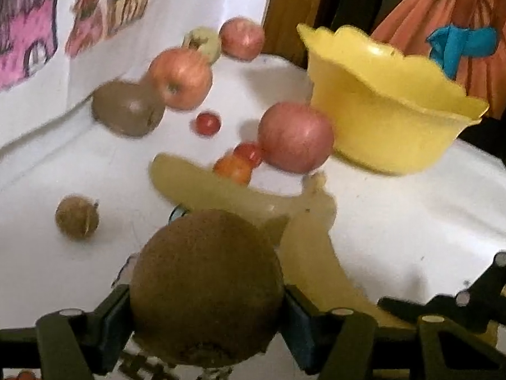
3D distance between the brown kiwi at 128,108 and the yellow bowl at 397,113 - 23.6cm.
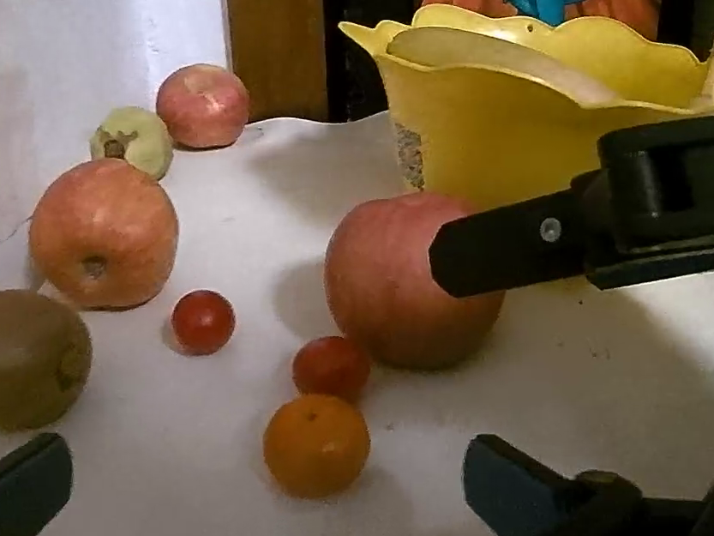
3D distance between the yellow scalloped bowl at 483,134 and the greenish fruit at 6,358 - 19.4cm.
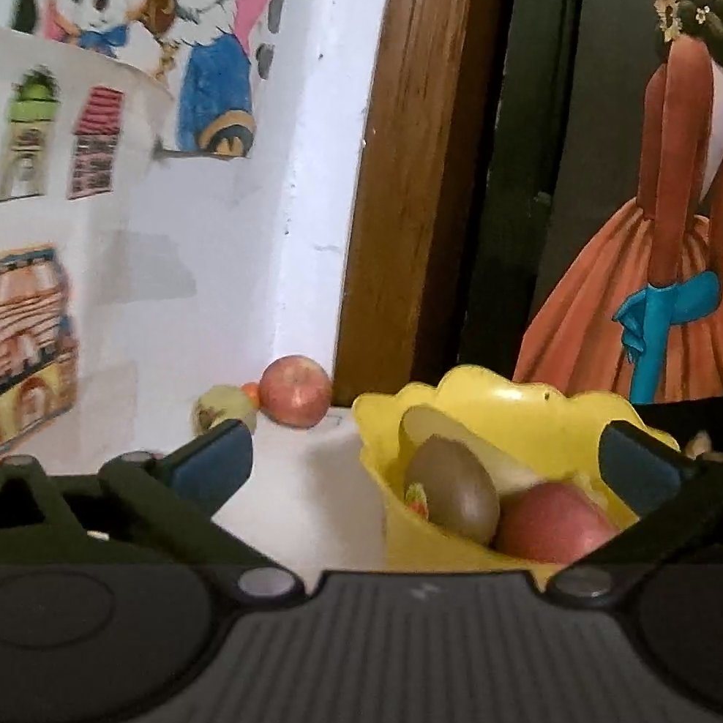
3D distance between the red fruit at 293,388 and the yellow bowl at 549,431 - 22.3cm.
